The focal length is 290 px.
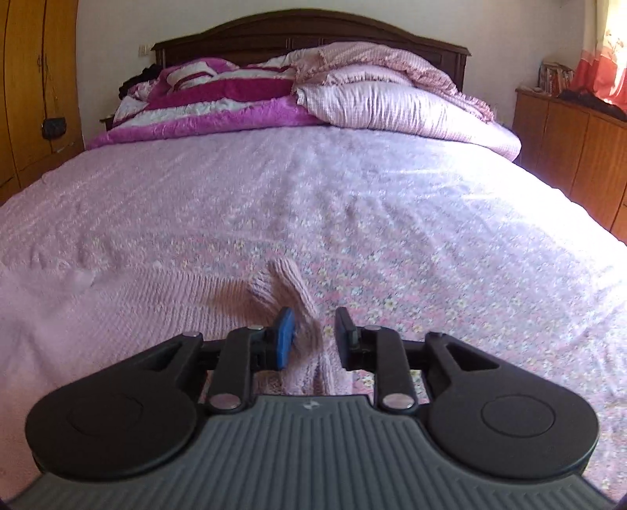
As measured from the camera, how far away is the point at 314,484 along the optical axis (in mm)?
35

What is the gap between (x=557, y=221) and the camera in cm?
43.0

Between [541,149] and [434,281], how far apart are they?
1932 mm

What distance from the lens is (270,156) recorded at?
2.131ft

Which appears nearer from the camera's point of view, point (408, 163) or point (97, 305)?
point (97, 305)

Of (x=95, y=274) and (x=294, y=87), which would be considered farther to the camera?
(x=294, y=87)

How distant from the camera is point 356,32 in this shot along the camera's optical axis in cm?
150.3

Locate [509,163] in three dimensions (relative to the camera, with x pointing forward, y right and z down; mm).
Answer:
(816, 679, -280)

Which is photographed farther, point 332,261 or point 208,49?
point 208,49

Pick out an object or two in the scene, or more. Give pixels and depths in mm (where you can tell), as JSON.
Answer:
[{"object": "knit", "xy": [290, 290]}, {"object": "dark wooden headboard", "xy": [305, 35], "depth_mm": 1527}, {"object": "wooden cabinet", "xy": [575, 148]}]

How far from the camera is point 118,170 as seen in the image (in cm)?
65.4

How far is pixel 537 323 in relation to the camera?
8.49 inches

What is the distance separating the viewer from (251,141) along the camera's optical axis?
80.3 cm

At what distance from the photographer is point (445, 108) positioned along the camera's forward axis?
963mm

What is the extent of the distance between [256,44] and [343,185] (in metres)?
1.65

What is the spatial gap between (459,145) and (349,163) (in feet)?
1.95

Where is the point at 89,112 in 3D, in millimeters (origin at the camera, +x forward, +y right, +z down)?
(1797, -1950, -1157)

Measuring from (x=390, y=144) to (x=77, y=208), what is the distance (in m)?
0.83
